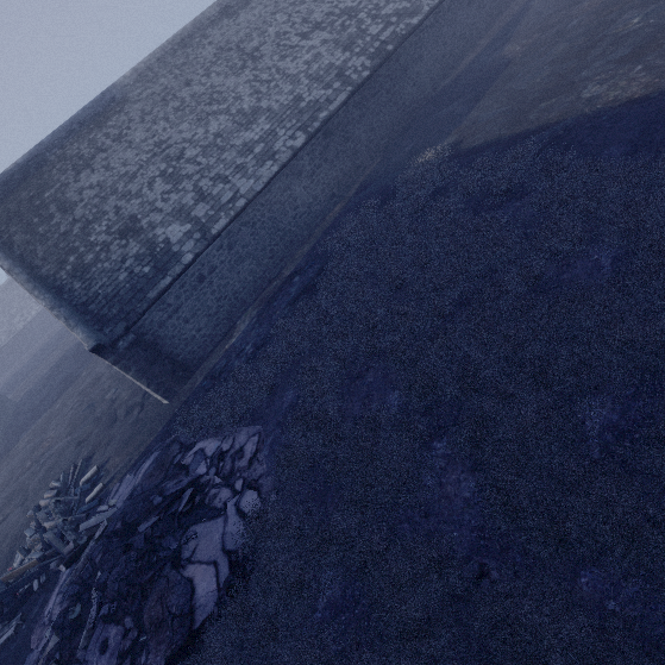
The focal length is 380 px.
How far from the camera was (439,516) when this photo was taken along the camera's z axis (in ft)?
18.1

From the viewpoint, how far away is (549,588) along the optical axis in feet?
13.5

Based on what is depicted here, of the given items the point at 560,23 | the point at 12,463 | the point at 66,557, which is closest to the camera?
the point at 66,557

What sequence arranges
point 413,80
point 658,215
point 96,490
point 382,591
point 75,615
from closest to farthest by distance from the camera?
point 382,591, point 658,215, point 75,615, point 96,490, point 413,80

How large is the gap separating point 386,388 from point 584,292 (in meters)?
3.93

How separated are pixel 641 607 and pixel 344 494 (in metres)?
4.22

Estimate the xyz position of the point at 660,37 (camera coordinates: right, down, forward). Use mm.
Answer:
(8925, -7982, 10472)

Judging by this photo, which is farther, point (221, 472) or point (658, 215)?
point (221, 472)

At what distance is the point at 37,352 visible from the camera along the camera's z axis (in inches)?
2069

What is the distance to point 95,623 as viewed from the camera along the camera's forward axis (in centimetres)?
781

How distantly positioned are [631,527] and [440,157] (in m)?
12.5

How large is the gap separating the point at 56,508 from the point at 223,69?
19044 mm

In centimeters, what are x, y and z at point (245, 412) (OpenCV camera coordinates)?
(-238, 222, 1049)

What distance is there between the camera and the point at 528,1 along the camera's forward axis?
20.3m

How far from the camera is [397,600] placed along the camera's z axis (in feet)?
16.1

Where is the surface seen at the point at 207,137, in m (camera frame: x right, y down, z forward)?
(-5.19, -8.12, 16.33)

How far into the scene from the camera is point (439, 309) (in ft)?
27.2

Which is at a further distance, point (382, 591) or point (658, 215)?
point (658, 215)

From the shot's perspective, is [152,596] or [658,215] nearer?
[658,215]

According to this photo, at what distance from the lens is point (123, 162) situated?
1598cm

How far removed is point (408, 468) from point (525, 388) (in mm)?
2234

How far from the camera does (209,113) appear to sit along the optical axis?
1679 centimetres

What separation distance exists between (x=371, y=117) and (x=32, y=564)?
2126 cm
